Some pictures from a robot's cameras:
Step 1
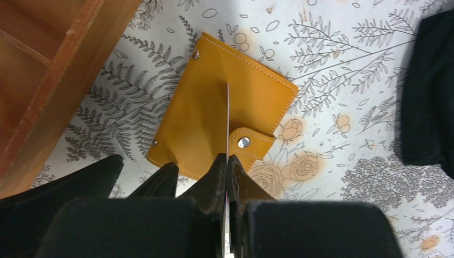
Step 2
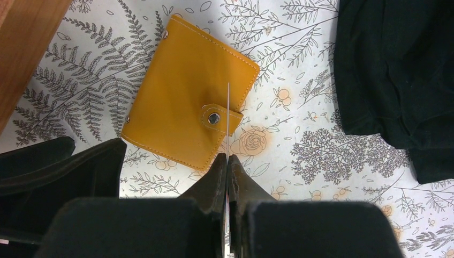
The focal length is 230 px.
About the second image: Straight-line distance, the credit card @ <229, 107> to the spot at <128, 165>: 105mm.
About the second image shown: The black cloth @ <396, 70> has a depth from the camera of 195mm.
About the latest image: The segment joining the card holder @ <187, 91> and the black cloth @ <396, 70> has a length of 177mm.
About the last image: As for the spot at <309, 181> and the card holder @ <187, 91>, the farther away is the spot at <309, 181>.
